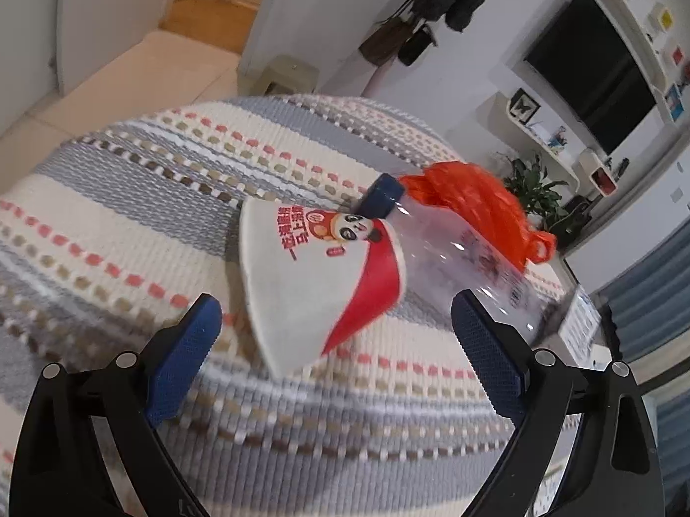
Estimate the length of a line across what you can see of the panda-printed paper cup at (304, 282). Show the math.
Real span: about 7.6 cm
Edges: (245, 291), (404, 267)
Apparent span = sqrt((404 - 245)^2 + (291 - 267)^2) = 161 px
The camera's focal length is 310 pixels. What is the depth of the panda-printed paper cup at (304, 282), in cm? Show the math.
Distance from the camera = focal length * real span / apparent span = 310 * 7.6 / 161 = 14.6 cm
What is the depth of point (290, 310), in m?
0.129
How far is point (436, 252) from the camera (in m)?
0.178
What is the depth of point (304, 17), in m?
1.345
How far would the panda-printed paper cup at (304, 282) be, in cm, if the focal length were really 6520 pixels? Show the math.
Distance from the camera = focal length * real span / apparent span = 6520 * 7.6 / 161 = 307.8 cm
